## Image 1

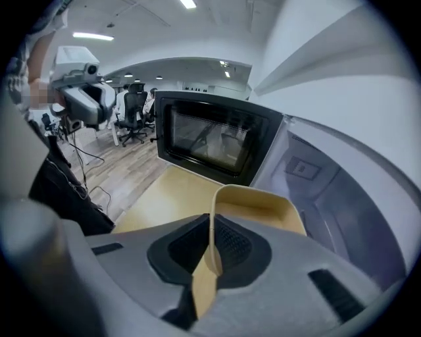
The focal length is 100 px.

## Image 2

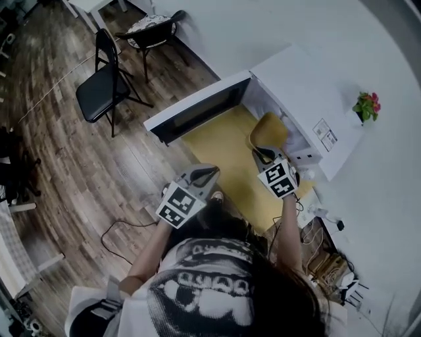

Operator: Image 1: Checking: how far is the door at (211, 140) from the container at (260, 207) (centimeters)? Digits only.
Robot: 20.8
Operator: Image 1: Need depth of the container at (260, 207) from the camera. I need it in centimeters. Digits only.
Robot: 15.3
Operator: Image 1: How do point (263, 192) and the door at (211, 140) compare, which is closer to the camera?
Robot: point (263, 192)
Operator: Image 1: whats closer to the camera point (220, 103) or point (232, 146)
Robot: point (220, 103)
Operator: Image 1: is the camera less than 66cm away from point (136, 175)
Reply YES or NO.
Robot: NO
